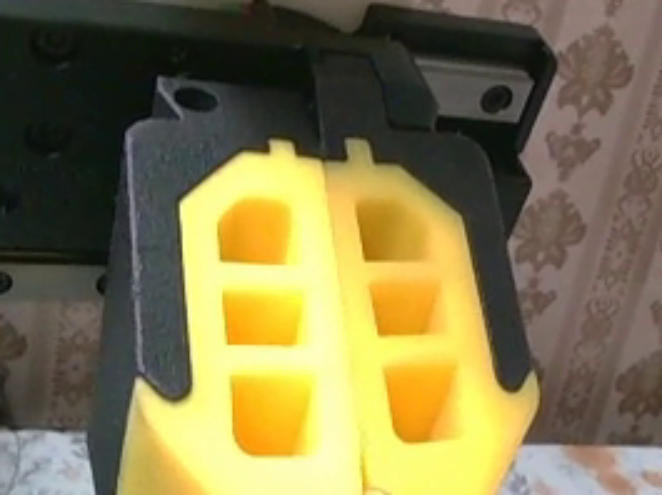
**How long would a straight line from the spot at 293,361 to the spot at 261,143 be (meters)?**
roughly 0.03 meters

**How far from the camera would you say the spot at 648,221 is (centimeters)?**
roughly 80 centimeters

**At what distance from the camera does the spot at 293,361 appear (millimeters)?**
roughly 115 millimeters

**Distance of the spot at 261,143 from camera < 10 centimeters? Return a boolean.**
false

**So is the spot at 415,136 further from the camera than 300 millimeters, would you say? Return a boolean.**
false

